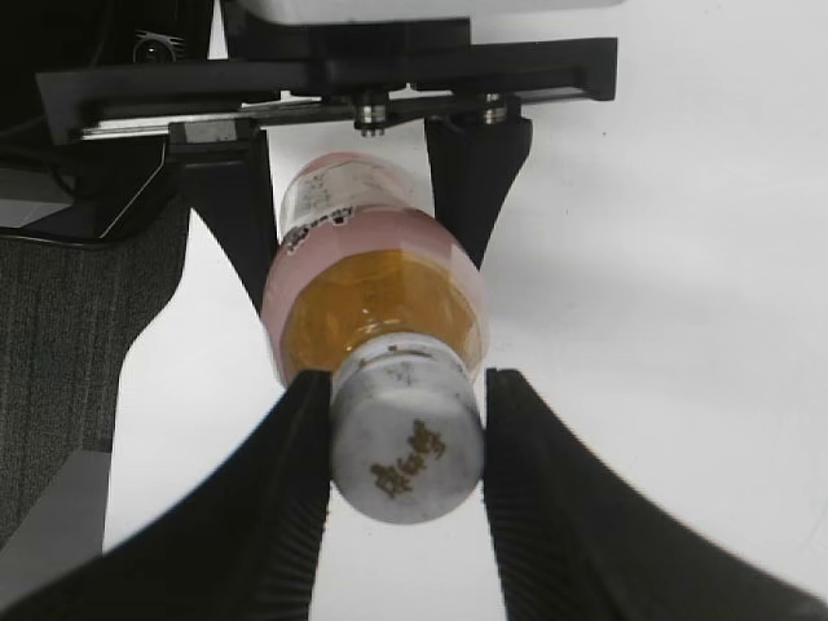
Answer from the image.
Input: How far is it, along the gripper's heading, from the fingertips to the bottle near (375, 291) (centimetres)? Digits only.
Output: 3.5
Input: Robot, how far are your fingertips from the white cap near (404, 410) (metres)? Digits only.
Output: 0.008
